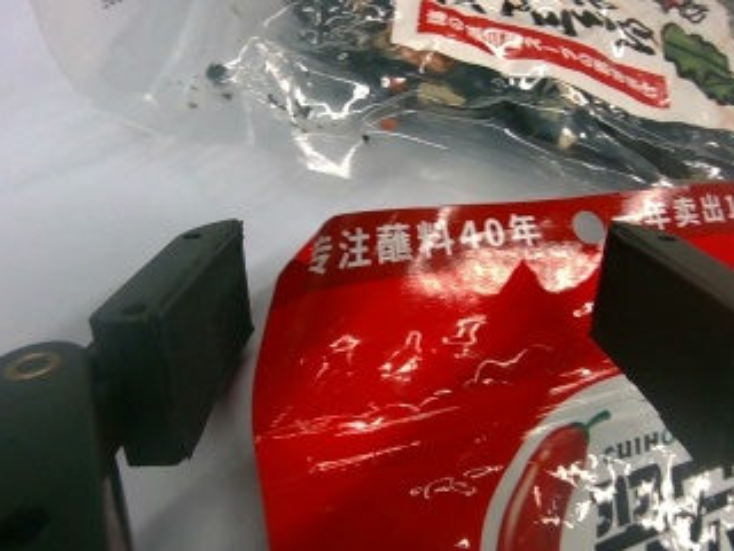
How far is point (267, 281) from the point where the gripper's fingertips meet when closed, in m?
0.03

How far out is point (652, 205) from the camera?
116 millimetres

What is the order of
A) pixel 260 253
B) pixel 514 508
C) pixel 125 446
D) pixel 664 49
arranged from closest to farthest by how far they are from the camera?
pixel 125 446 → pixel 514 508 → pixel 260 253 → pixel 664 49

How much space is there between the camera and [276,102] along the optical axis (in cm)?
12.1

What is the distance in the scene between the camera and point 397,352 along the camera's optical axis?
0.09 metres

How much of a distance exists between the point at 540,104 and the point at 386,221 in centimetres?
6.6

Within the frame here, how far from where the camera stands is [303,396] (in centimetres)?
8.8

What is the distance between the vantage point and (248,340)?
0.317ft

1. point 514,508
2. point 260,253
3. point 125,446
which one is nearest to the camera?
point 125,446

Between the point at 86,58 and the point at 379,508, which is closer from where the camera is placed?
the point at 379,508

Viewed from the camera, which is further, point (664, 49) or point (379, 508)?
point (664, 49)

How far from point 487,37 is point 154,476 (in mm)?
133

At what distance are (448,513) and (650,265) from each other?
56 mm

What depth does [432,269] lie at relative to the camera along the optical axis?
0.10 metres

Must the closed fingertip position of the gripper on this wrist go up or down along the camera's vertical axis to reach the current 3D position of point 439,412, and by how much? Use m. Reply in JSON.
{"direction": "down", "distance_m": 0.030}

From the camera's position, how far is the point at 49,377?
2.45 inches

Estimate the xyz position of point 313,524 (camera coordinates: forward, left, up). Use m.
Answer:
(0.083, 0.009, -0.042)

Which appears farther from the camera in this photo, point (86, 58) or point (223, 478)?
point (86, 58)

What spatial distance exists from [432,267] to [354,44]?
0.07 m

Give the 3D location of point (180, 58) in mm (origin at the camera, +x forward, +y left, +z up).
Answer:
(123, 45, 53)

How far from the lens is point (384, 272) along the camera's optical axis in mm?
95

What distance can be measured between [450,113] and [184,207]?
69mm

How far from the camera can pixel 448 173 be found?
0.12m

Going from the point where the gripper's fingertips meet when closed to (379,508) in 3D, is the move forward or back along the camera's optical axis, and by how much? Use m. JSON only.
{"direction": "back", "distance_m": 0.021}

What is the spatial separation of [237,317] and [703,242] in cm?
11.1

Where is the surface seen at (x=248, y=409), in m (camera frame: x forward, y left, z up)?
(0.096, 0.022, -0.026)

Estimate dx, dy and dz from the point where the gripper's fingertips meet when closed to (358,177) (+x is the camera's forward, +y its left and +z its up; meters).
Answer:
(0.012, 0.012, 0.019)
